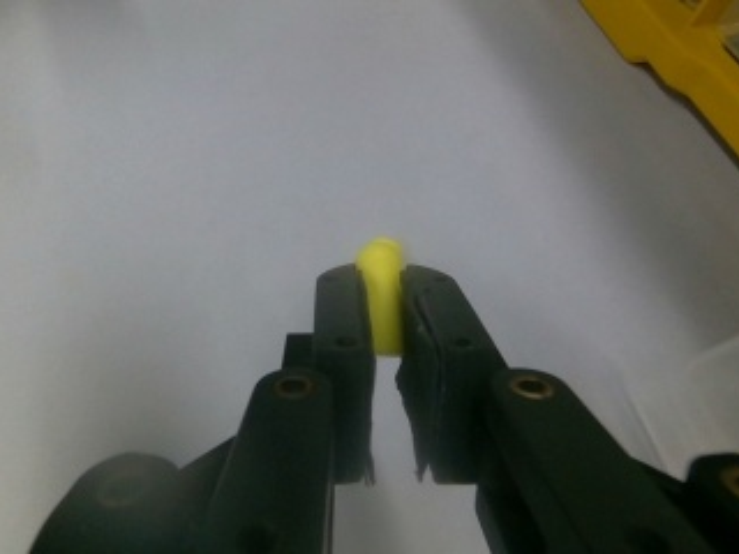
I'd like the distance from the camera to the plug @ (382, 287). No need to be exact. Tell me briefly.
Roughly 9 centimeters.
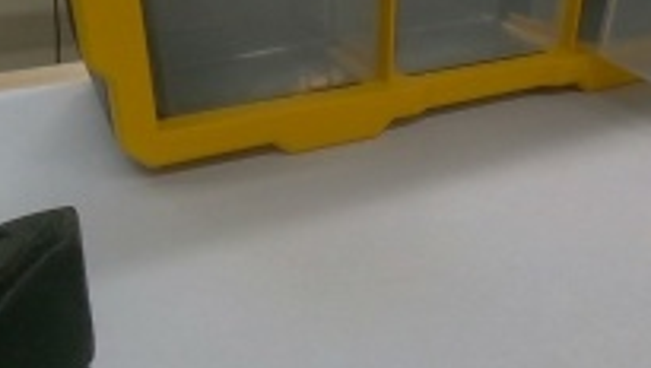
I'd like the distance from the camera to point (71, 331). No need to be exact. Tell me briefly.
Roughly 9 centimeters.
